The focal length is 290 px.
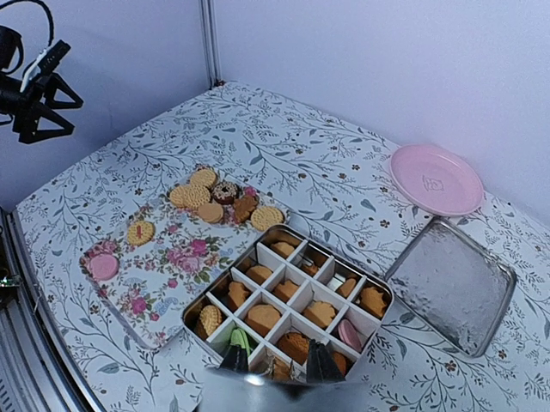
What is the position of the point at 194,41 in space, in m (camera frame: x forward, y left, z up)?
(0.747, 0.239, 0.478)

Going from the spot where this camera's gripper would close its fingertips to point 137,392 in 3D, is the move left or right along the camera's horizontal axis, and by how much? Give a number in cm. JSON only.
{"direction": "left", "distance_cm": 16.5}

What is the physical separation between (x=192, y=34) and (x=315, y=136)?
491 millimetres

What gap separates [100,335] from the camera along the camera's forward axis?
0.317 m

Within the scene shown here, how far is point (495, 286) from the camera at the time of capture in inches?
13.89

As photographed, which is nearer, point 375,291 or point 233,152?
point 375,291

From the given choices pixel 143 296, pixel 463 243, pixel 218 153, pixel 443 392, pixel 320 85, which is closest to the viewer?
pixel 443 392

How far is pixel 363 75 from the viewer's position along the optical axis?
1.882 feet

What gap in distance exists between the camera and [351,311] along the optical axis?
0.302 m

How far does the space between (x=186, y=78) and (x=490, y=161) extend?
32.57 inches

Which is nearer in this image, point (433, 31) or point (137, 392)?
point (137, 392)

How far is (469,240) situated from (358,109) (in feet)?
1.246

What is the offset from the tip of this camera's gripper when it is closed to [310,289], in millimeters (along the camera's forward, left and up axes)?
(238, -39, -47)

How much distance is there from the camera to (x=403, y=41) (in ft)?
1.540

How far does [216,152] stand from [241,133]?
8.4 cm

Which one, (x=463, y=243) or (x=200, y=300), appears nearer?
(x=200, y=300)

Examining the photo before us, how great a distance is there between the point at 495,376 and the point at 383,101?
0.552 m

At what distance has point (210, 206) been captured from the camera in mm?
453

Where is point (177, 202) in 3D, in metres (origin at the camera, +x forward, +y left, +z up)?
(0.467, 0.163, 0.004)

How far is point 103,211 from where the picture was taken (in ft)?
1.552

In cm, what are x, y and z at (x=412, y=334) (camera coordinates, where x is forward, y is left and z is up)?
(32.1, -17.5, -16.6)

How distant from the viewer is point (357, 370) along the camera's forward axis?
0.295 metres

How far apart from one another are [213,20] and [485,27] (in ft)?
2.316

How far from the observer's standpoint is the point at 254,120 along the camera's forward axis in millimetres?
668

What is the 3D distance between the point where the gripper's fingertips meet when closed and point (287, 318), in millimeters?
217

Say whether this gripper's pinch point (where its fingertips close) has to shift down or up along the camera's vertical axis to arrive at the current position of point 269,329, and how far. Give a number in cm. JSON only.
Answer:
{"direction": "down", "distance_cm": 8.5}

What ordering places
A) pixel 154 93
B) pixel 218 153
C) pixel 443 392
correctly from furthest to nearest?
pixel 154 93 → pixel 218 153 → pixel 443 392
